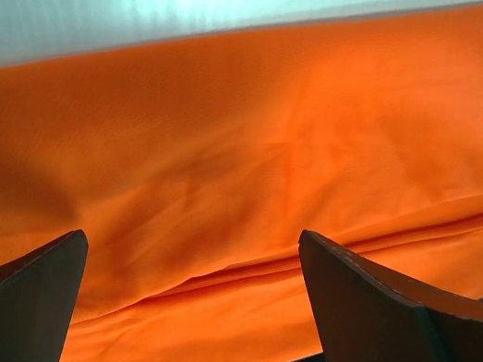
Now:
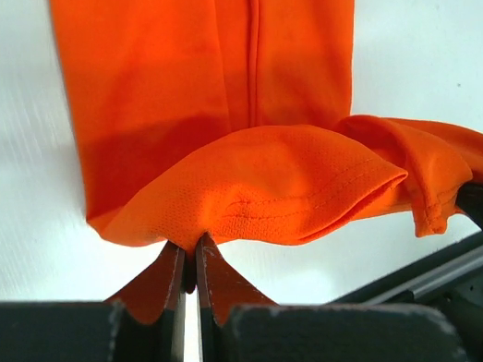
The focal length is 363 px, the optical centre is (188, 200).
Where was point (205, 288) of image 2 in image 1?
on the gripper
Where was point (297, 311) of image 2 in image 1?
on the gripper
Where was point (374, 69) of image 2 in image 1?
out of view
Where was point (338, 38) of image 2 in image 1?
out of view
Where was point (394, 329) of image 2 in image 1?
on the gripper
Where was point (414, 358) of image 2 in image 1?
on the gripper
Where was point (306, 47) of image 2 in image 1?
out of view
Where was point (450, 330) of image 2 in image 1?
on the gripper
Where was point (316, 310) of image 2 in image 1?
on the gripper
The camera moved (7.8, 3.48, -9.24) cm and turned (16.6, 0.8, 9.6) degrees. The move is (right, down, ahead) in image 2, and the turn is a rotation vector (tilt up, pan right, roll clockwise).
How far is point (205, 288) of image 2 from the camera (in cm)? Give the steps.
Match in image 1: it moves with the camera, so can't triangulate
Depth by eye ~ 8.7 cm
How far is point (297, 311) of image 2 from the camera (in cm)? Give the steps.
Match in image 1: it moves with the camera, so can't triangulate
Depth by eye ~ 3.3 cm
